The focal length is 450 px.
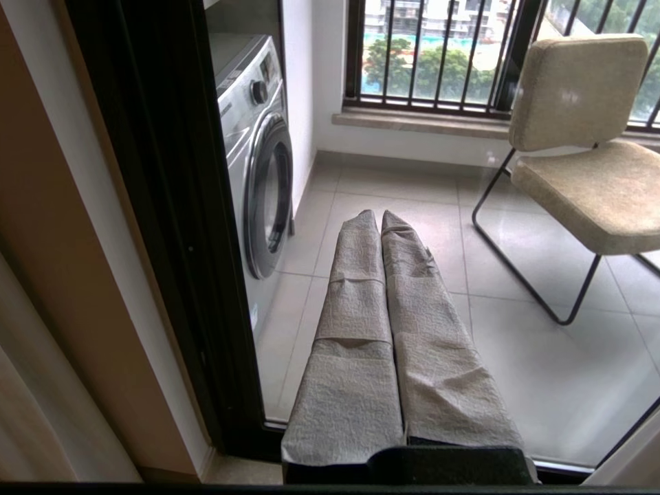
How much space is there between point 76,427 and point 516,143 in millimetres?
1507

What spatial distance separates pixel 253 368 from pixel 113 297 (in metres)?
0.406

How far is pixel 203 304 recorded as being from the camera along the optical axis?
82.1 centimetres

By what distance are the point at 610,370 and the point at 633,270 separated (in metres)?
0.510

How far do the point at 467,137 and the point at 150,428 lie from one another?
1.673 m

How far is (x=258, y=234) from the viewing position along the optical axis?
1.110m

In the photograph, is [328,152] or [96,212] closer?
[96,212]

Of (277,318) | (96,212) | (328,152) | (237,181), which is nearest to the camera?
(96,212)

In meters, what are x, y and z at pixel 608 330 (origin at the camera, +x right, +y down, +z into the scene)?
(0.929, 0.277, 1.450)

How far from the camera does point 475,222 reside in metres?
1.842

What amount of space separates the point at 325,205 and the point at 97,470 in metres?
1.307

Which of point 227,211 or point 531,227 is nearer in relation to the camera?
point 227,211

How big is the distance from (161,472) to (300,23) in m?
1.404

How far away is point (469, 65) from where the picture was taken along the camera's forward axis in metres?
1.889

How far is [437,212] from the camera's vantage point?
1904 mm

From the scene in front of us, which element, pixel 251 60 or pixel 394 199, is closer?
pixel 251 60

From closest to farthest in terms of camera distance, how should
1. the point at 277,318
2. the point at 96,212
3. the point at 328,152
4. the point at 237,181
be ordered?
1. the point at 96,212
2. the point at 237,181
3. the point at 277,318
4. the point at 328,152

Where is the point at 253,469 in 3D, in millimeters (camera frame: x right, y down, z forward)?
(-184, 540, 1078)

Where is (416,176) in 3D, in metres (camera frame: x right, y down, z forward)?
(0.410, -0.326, 2.102)

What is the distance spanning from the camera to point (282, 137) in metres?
1.264

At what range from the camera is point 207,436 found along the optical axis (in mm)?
1046

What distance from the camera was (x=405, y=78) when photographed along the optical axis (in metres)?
1.977

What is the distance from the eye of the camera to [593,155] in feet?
5.206
